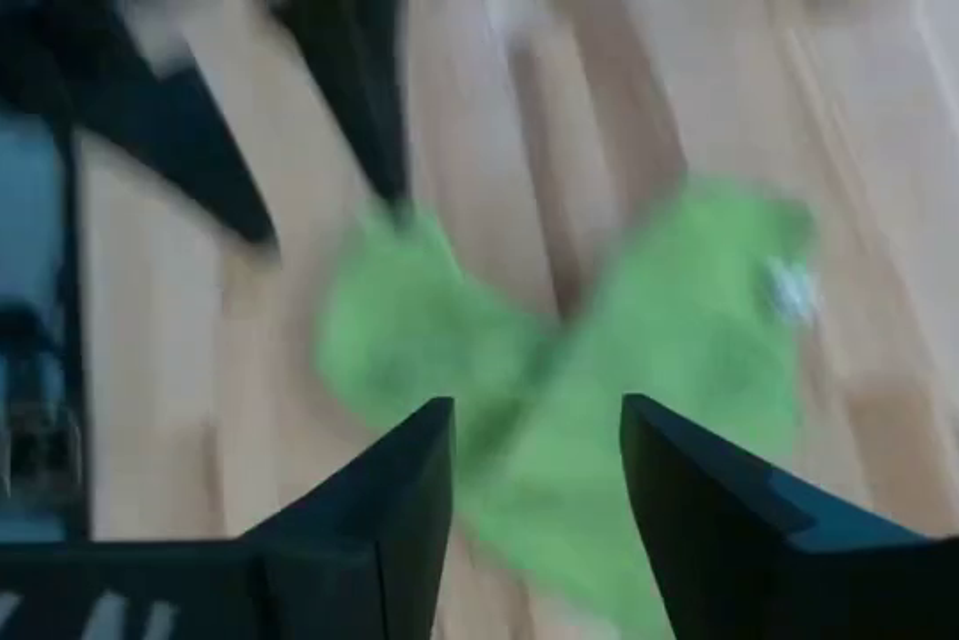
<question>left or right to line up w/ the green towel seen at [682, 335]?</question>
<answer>Easy: right.</answer>
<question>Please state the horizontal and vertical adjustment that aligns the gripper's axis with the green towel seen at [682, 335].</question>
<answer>The gripper should go 4 in right and 2 in down.</answer>
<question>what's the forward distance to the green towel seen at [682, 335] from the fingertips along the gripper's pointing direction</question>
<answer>That'd be 7 in.</answer>
